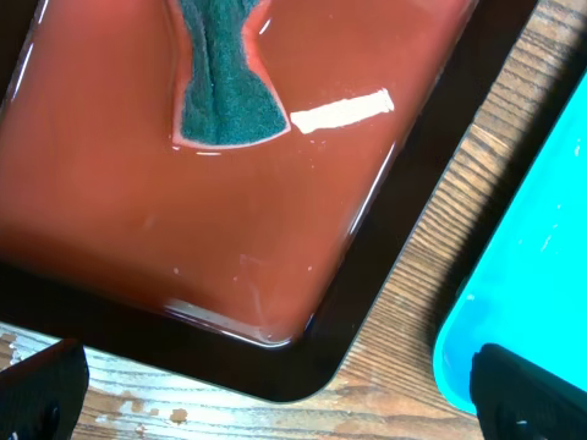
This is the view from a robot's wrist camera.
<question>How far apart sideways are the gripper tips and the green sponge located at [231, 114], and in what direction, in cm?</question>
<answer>Estimate: 1.9 cm to the left.</answer>
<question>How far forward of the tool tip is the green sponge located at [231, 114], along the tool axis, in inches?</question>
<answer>About 3.6 in.</answer>
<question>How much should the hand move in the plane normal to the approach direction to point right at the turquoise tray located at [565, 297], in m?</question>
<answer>You'd move 0.187 m to the right and 0.085 m down.</answer>
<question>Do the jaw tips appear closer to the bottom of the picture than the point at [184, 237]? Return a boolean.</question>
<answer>True.</answer>
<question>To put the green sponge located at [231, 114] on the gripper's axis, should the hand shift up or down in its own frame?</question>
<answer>For pointing at the green sponge located at [231, 114], the required vertical shift in gripper coordinates is up.</answer>
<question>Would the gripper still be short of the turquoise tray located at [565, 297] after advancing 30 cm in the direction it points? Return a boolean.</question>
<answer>false</answer>
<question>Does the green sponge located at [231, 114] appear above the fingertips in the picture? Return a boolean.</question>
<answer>True.</answer>
